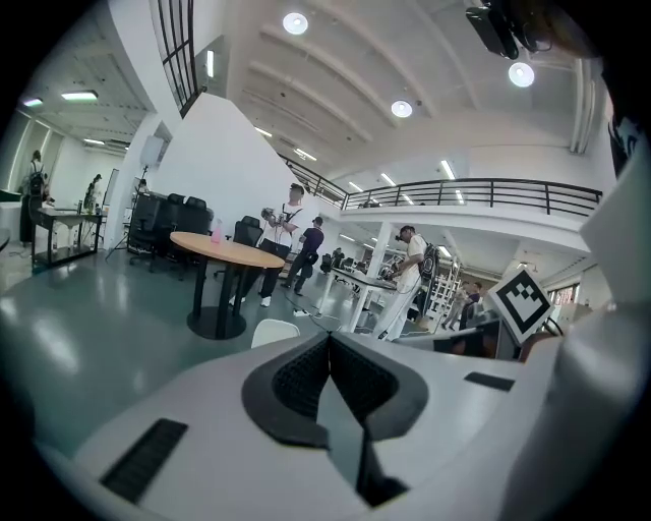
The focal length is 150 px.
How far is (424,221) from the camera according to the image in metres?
3.222

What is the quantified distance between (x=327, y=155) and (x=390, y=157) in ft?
11.089

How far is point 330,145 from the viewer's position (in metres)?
6.023

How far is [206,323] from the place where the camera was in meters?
1.119

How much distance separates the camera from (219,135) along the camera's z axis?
2.262 meters

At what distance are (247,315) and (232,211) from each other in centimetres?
223.9

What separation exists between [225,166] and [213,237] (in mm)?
2416

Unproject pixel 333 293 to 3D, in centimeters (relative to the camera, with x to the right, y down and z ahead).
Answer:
(16.6, 83.2, 373.5)

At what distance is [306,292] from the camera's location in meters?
3.114

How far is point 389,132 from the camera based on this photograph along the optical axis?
179.67 inches

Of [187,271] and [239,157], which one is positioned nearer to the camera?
[187,271]

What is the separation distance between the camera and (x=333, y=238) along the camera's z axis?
6.331m

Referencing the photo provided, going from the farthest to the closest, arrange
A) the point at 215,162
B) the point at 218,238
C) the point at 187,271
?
the point at 215,162, the point at 187,271, the point at 218,238

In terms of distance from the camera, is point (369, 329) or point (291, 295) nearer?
point (369, 329)

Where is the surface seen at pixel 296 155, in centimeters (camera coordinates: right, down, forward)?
(-152.6, -536.7, 690.7)

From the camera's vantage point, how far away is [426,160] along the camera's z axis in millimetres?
4238

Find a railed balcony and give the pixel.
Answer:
[489,191]

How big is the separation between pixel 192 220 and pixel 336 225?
5.107 meters
